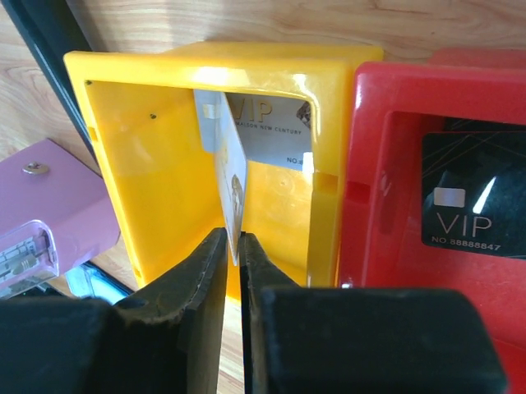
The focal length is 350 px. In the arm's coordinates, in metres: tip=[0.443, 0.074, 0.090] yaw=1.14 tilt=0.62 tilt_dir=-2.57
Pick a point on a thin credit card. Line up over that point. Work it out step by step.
Thin credit card: at (509, 180)
Where the gripper would land: (301, 169)
Offset right in the image ≈ 0.091 m
Offset up in the image ≈ 0.030 m, after correcting for the viewing angle (in raw pixels, the point is below the landing spot)
Image right, in the arm's axes = (cos(yaw), sin(yaw)) = (cos(1.14), sin(1.14)) = (0.418, 0.909)
Image up, in the arm's axes = (-sin(yaw), cos(yaw)) = (-0.909, 0.418)
Move = offset right * image right + offset up * image up = 0.091 * (0.418, 0.909) + 0.030 * (-0.909, 0.418) = (0.011, 0.095) m
Goal = tip + move = (0.443, 0.074) + (0.011, 0.095) = (0.454, 0.169) m
Length of the move = sqrt(0.011^2 + 0.095^2) = 0.096 m
Lined up before moving (within 0.02 m)? 0.096 >= 0.02, so no
